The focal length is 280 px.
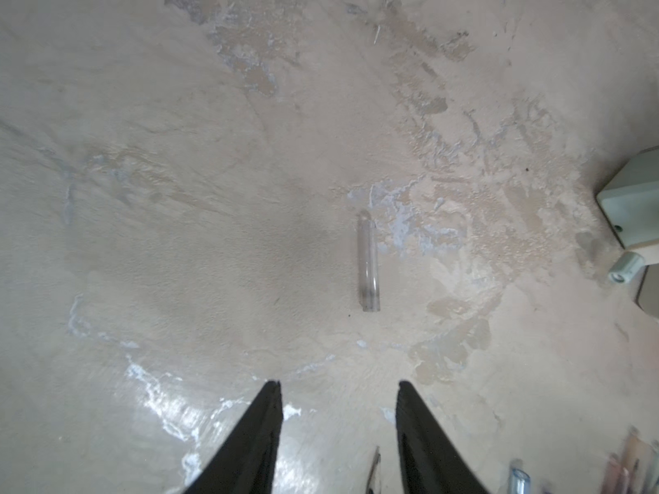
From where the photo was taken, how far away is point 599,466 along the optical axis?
0.18 meters

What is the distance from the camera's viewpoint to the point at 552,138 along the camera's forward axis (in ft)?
0.61

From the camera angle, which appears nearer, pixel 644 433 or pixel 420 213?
pixel 420 213

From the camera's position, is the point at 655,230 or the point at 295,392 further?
the point at 655,230

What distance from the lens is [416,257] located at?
0.16m

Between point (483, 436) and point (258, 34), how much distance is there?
10.06 inches

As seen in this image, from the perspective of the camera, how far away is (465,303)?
0.552 ft

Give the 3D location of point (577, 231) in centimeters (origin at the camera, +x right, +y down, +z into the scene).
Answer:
(17.5, -1.0, 18.7)

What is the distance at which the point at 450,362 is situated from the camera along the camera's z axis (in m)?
0.16

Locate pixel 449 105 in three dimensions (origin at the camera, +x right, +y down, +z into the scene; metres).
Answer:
(0.078, -0.086, 0.173)

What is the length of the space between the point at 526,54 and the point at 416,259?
0.16m

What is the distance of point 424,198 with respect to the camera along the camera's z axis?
166mm

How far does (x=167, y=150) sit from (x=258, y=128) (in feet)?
0.15

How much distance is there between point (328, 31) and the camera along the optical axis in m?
0.16

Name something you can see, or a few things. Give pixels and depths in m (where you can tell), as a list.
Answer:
- beige bench (129, 171): 0.138 m
- short clear plastic cap (368, 263)

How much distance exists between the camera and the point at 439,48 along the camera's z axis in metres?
0.17

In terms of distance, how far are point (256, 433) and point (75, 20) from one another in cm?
19.1

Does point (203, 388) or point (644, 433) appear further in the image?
point (644, 433)
